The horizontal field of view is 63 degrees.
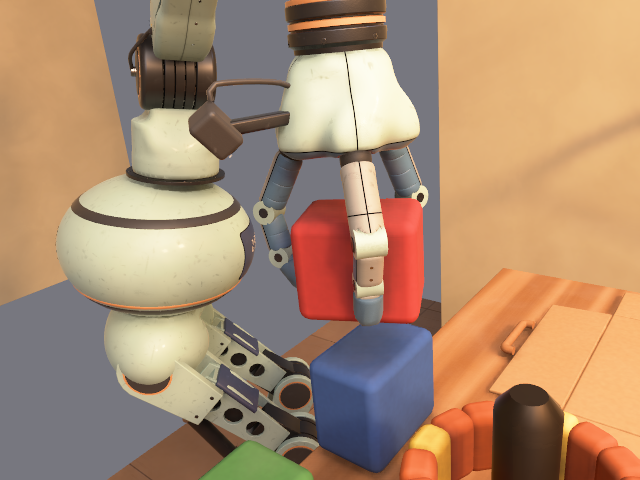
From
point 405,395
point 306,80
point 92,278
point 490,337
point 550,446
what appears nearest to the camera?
point 550,446

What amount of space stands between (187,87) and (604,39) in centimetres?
100.6

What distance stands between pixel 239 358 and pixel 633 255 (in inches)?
40.65

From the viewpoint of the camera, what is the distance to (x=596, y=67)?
4.189ft

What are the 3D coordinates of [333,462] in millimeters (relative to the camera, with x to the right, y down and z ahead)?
(10, 167, 396)

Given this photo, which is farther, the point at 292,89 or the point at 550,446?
the point at 292,89

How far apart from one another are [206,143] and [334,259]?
0.346 ft

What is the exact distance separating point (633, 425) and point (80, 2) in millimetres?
3146

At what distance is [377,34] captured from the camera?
29.9 centimetres

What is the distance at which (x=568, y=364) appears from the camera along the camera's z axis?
473mm

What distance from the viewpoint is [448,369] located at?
493 millimetres

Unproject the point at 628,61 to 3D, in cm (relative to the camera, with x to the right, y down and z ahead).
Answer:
(72.2, -41.8, 123.2)

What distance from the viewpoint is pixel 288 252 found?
14.87 inches

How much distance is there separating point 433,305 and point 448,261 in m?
0.61

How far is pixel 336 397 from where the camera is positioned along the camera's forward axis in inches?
14.72

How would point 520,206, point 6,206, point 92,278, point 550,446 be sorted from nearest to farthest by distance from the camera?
point 550,446 < point 92,278 < point 520,206 < point 6,206

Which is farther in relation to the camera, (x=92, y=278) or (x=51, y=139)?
(x=51, y=139)

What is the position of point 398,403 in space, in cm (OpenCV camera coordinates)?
(5.7, 11.8, 38.0)

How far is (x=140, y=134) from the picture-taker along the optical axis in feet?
2.76

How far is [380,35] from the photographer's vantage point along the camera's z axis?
30.1 centimetres

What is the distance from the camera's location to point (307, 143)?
0.30 m

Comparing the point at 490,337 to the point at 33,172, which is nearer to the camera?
the point at 490,337

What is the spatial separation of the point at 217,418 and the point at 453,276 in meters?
1.01
